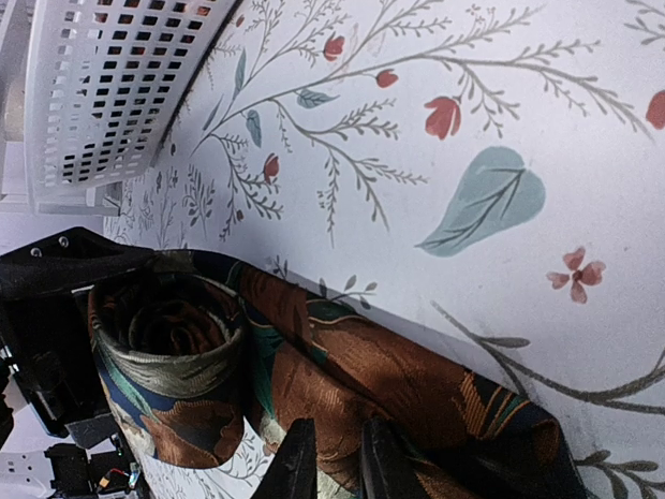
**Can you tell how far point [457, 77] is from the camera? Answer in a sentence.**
The camera's distance to point [457, 77] comes out to 81 millimetres.

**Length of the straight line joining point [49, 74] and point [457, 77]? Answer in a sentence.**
Point [49, 74] and point [457, 77] sit about 190 millimetres from each other.

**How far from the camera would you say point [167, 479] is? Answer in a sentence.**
Point [167, 479] has a depth from the camera of 293 millimetres.

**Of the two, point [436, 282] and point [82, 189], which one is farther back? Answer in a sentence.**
Given point [436, 282] and point [82, 189], the farther one from the lens is point [82, 189].

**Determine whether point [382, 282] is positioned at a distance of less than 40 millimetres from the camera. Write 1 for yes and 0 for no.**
0

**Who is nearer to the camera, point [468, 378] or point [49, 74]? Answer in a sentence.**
Of the two, point [468, 378] and point [49, 74], the one nearest the camera is point [468, 378].

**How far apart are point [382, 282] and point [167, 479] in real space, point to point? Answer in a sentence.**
The segment joining point [382, 282] and point [167, 479] has a length of 344 millimetres.

